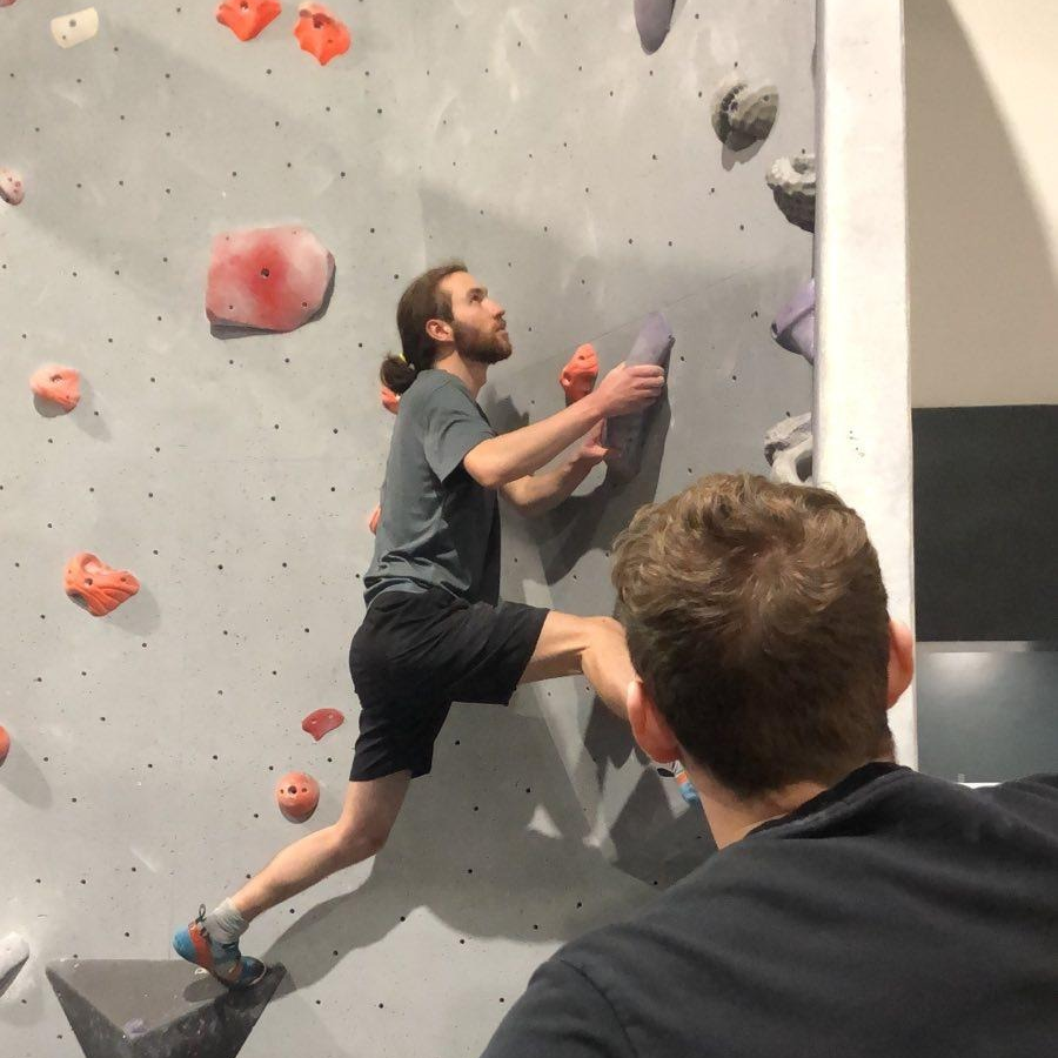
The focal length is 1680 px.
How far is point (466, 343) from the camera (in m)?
4.10
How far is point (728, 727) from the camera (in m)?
2.60
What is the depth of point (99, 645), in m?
4.44
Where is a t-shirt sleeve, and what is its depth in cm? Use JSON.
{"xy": [453, 429], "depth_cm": 395.3}
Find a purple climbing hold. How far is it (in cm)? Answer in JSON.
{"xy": [798, 323], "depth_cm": 363.9}
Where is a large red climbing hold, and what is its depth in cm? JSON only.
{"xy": [267, 279], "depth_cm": 439.3}
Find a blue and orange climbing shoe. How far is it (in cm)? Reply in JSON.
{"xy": [216, 955], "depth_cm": 419.8}
